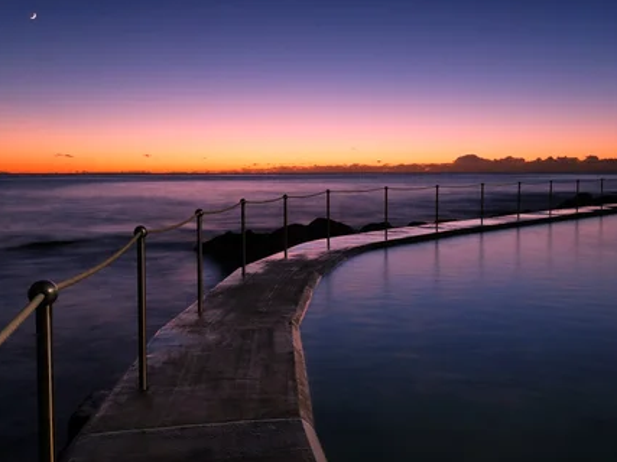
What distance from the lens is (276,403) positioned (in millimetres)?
4190

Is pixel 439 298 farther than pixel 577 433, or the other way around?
pixel 439 298

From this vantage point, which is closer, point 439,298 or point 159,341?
point 159,341

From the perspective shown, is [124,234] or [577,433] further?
[124,234]

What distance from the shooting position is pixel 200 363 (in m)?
5.10

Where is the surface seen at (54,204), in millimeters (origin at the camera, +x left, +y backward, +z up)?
(24143, -59014, 2552)

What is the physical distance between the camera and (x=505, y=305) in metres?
8.04

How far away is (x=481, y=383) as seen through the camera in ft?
17.1

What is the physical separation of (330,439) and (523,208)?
43496mm

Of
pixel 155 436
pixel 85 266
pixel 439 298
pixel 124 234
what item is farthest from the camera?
pixel 124 234

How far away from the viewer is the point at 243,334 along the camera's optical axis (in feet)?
19.5

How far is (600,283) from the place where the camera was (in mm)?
9408

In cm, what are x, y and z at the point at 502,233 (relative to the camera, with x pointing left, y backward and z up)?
(-501, -1564, -6)

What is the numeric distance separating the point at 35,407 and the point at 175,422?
388 centimetres

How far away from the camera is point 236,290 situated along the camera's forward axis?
8.06 m

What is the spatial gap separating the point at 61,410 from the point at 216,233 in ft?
78.7

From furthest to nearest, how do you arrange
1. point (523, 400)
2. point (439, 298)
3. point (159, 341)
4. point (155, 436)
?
point (439, 298) > point (159, 341) > point (523, 400) > point (155, 436)

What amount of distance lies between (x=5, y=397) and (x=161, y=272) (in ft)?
32.6

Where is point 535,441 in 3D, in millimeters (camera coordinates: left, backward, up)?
(-1535, -4115, -1422)

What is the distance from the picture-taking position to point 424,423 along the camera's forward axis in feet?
14.6

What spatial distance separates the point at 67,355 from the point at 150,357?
13.7 feet

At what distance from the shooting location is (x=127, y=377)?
4815 mm

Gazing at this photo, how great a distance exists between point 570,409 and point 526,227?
43.8 feet
